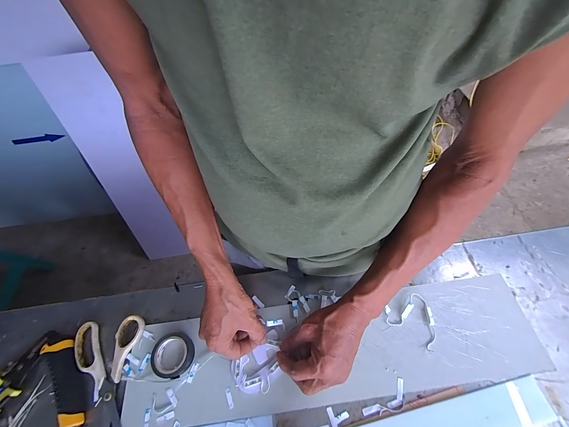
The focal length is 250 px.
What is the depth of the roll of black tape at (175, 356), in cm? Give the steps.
Endpoints: (172, 333), (172, 379)
True span ~ 7.0 cm
Apparent span = 379 - 333 = 46 px
Depth = focal length * true span / apparent span = 250 * 7.0 / 46 = 38.0 cm
